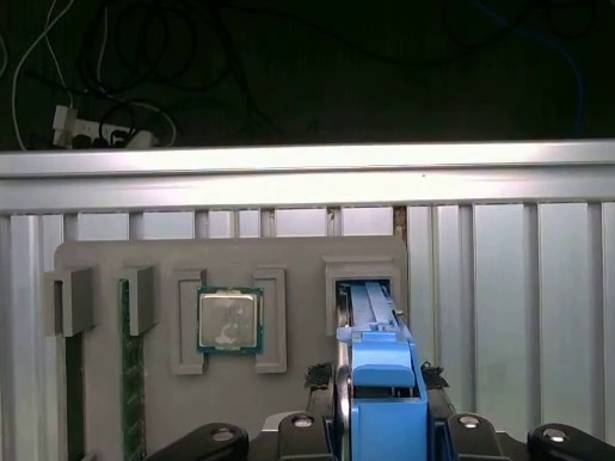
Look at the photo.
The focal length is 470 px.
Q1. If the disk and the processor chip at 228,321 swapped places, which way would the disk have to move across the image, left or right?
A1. Left.

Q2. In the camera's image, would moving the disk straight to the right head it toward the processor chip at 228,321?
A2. No.

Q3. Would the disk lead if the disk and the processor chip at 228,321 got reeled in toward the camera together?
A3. Yes.

